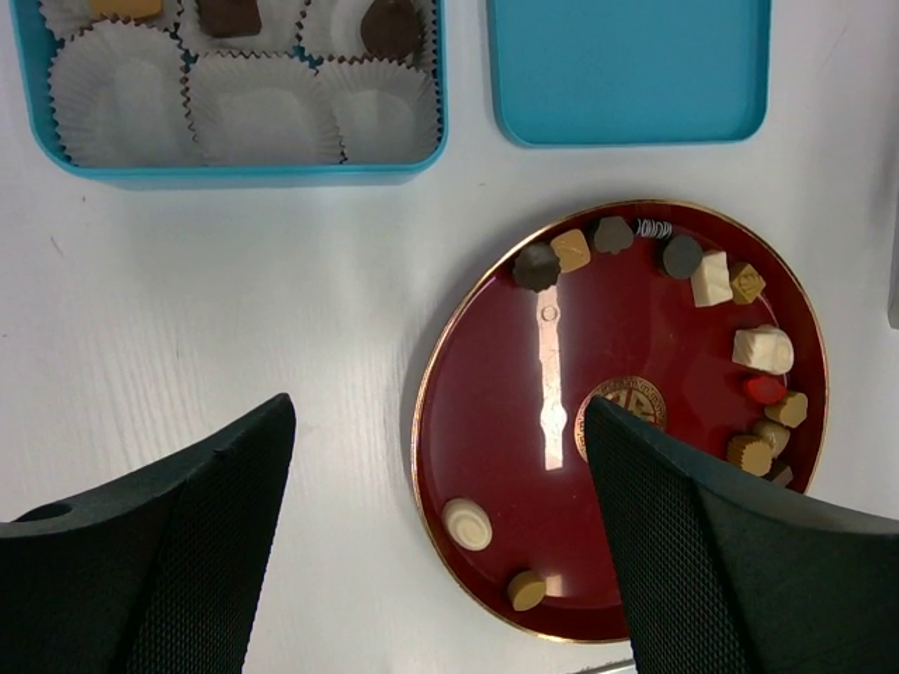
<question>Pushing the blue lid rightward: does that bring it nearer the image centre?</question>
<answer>no</answer>
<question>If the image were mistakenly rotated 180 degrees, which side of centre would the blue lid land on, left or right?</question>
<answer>left</answer>
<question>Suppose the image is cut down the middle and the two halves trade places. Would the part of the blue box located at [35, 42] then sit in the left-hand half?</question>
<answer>no</answer>
